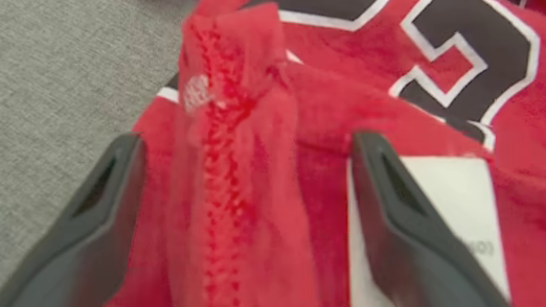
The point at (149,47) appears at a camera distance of 17.2 cm.
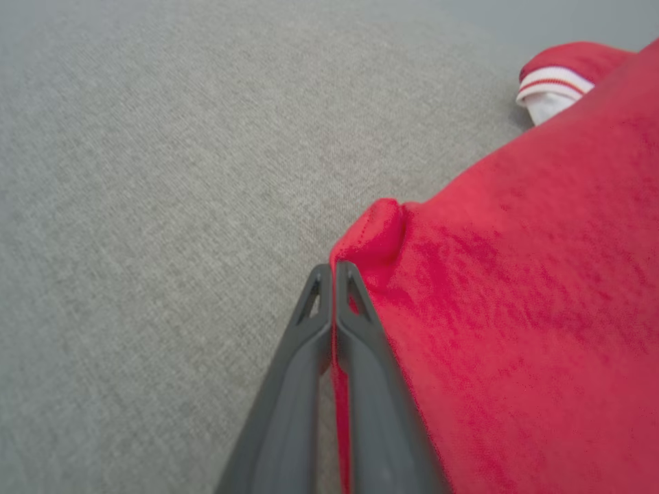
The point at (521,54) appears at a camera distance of 23.5 cm.
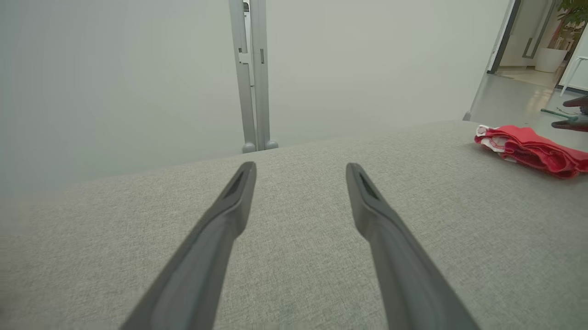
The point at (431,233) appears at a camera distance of 21.6 cm.
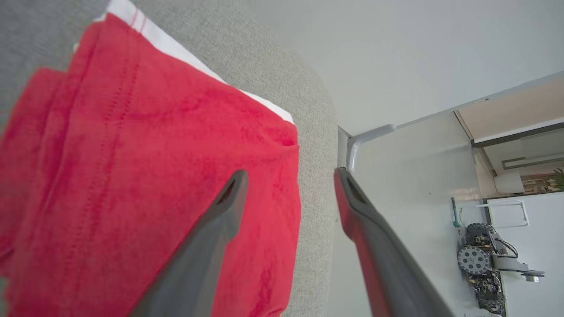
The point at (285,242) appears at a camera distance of 17.3 cm.
